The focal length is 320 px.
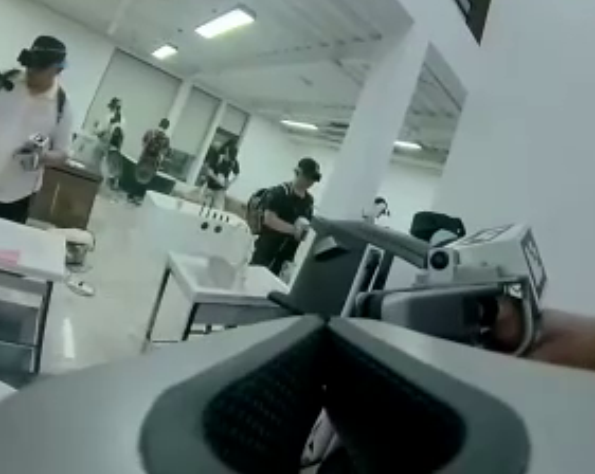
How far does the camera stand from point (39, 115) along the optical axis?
4.464 ft

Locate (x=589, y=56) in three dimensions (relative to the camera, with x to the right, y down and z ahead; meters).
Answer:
(2.141, -1.212, 1.548)

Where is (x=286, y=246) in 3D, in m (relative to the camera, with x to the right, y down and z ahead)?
(-0.084, 0.077, 2.554)

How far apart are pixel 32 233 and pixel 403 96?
7.106 ft

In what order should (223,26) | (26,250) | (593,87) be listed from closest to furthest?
(26,250) → (593,87) → (223,26)

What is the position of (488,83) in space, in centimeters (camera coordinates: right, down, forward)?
(158.2, -121.5, 217.0)

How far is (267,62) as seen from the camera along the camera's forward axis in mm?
3896

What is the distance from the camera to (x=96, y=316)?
219.3 cm

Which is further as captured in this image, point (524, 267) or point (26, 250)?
point (26, 250)

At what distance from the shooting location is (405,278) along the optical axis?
1.15m

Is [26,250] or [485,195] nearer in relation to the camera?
[26,250]

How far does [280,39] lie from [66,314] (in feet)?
11.40

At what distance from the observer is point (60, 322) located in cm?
190.7

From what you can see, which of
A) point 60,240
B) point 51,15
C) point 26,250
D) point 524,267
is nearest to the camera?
point 524,267

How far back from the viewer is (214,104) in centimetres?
529.1

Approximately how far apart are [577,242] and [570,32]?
164.1 cm

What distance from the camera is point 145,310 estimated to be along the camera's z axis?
8.527ft

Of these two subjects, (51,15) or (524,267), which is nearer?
(524,267)

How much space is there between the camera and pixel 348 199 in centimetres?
189.8

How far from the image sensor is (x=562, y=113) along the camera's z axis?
5.649 feet

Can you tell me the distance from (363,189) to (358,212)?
0.474ft

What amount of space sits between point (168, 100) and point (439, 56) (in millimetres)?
4850

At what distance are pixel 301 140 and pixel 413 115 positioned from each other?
8.331 ft
